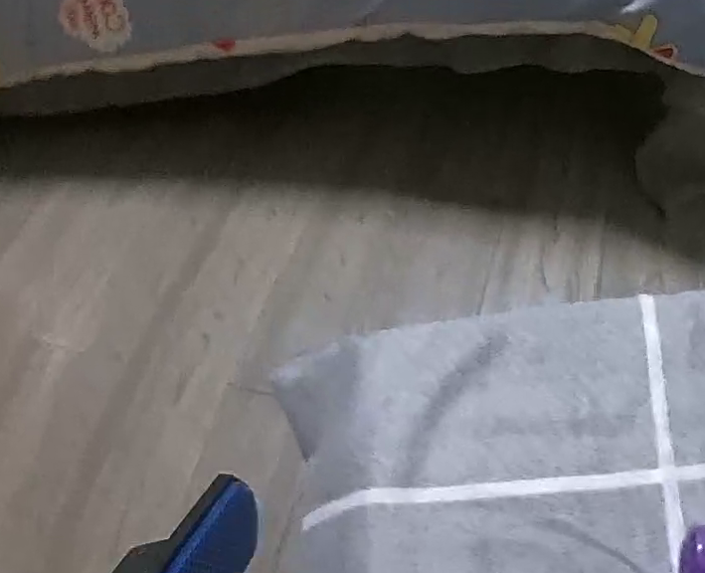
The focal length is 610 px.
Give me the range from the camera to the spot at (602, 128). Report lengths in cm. 74.8 centimetres
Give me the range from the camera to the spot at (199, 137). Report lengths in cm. 95.3 centimetres
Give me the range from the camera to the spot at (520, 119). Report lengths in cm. 79.4 centimetres
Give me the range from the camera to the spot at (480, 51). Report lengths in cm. 63.8 centimetres
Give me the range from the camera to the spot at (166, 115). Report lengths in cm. 103.5 centimetres
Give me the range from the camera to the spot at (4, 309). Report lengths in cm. 83.3 centimetres
